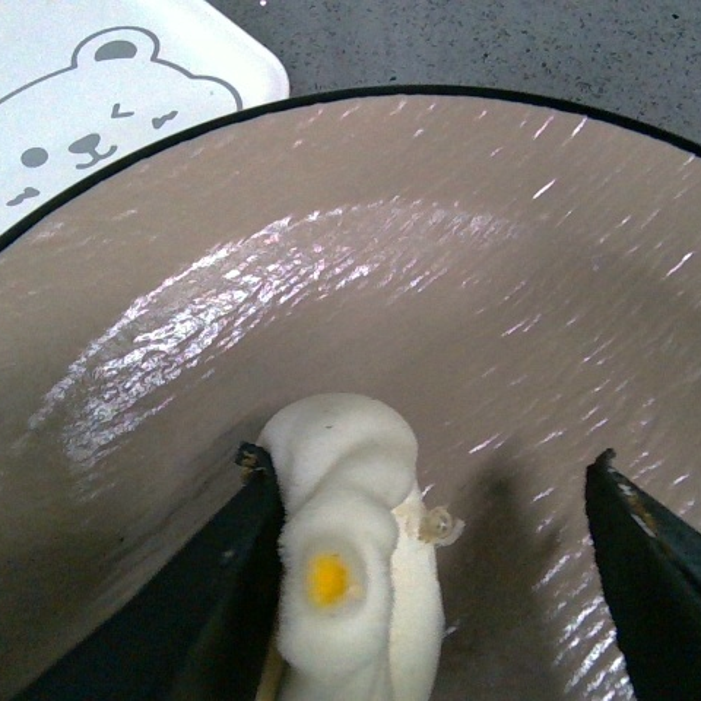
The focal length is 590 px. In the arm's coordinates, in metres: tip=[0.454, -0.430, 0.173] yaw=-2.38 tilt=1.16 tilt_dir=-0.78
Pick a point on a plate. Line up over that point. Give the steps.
Plate: pixel (542, 276)
Where the gripper would land: (433, 501)
Error right in the picture ≈ 0.028 m
Error up in the picture ≈ 0.051 m
Picture right, in the arm's axes = (cos(yaw), sin(yaw)) = (cos(-2.38), sin(-2.38)) = (-0.724, -0.690)
Picture up, in the arm's axes = (-sin(yaw), cos(yaw)) = (0.690, -0.724)
Move = error right × picture right + error up × picture up = 0.028 × (-0.724, -0.690) + 0.051 × (0.690, -0.724) = (0.015, -0.056) m
Target = tip + move = (0.454, -0.430) + (0.015, -0.056) = (0.469, -0.486) m
Distance to move = √(0.015² + (-0.056)²) = 0.058 m
Lined up already (within 0.02 m)? 0.058 ≥ 0.02, so no
